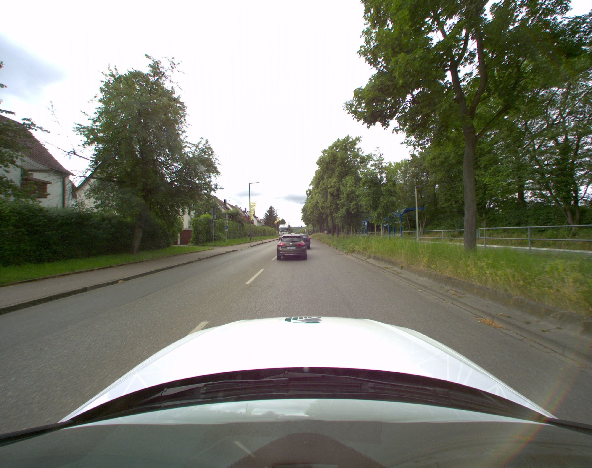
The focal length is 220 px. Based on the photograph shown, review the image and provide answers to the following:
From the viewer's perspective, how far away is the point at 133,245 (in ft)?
47.4

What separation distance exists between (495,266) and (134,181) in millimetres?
17433

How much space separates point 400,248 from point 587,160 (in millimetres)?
19751

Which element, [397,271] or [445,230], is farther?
[445,230]

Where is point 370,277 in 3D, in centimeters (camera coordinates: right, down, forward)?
(240, 153, 760)

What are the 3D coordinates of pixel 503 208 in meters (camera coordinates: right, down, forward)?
(20.71, -2.38, 22.52)

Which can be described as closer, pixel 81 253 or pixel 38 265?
pixel 38 265

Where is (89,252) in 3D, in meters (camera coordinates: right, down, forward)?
(-12.62, 1.15, 13.29)

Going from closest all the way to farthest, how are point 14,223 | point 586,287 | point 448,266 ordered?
point 586,287 < point 448,266 < point 14,223

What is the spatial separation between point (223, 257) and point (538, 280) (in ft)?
49.4

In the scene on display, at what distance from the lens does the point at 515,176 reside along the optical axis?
62.7 feet

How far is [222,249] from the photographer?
73.4ft

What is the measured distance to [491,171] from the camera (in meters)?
21.6

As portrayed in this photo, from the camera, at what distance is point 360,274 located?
8314 mm

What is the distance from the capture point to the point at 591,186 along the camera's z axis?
16.7m

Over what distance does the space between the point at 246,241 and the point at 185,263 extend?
2593 centimetres

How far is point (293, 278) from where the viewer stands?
762 cm

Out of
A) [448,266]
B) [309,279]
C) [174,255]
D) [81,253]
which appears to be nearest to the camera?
[448,266]

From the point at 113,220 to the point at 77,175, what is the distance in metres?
3.35

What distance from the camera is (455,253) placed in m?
6.73

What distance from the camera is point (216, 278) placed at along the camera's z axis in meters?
7.89

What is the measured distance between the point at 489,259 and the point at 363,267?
5.18 metres

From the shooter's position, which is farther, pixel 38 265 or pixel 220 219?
pixel 220 219
